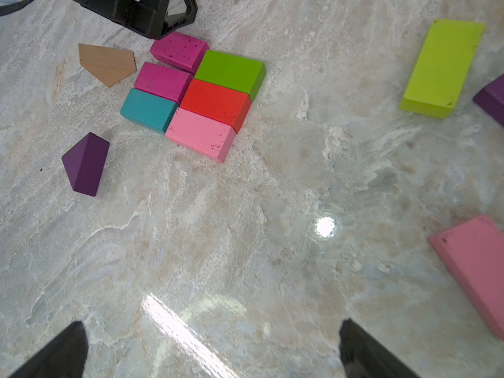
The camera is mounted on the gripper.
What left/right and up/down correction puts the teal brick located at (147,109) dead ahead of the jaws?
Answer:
To line the gripper up with the teal brick located at (147,109), it should move 72 mm left and 37 mm up.
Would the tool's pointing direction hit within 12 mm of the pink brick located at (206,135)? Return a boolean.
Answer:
false
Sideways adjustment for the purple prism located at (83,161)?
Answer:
The horizontal offset in the image from the tool tip to the purple prism located at (83,161) is 135 mm left.
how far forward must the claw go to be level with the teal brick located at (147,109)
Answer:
The approach depth from the fingertips to the teal brick located at (147,109) is about 200 mm.
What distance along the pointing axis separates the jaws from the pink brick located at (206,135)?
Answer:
Along where the gripper points, the separation between its tips and the pink brick located at (206,135) is 160 mm.
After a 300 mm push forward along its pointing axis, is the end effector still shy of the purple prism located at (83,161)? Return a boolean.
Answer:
false
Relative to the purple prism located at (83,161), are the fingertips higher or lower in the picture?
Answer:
The fingertips are lower in the picture.
